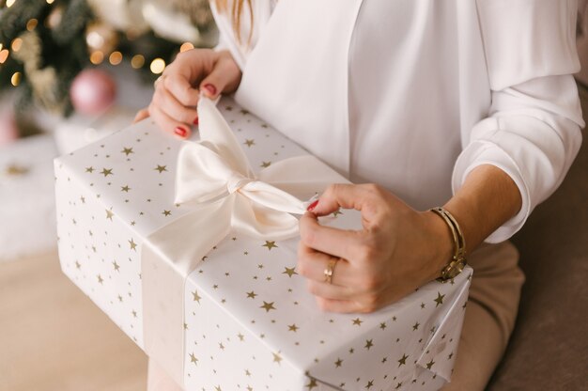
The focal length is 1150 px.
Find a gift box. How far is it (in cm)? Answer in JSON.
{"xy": [90, 128], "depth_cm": 195.2}
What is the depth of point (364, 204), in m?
1.001
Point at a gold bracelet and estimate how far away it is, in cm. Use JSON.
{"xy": [457, 246], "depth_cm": 103.7}
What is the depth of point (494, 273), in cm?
128.3
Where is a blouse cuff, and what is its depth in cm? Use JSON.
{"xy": [502, 163], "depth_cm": 110.4}
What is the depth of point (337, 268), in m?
0.981
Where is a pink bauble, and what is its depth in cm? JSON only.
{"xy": [92, 91], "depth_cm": 188.1}
